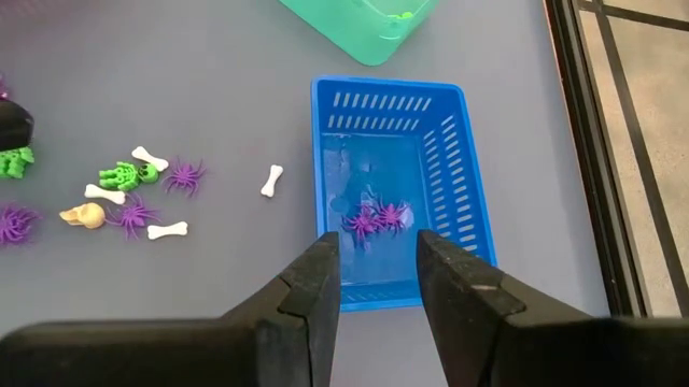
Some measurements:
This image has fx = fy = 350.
In this wrist-cam shot, is the blue tray at (393, 194) right of the fingers?
Answer: Yes
What depth does the camera see the green skeleton at (127, 172) at? I need it in mm.
Answer: 238 millimeters
Give me the range from the camera to the blue tray at (393, 194). I need it in mm.
Answer: 281 millimeters
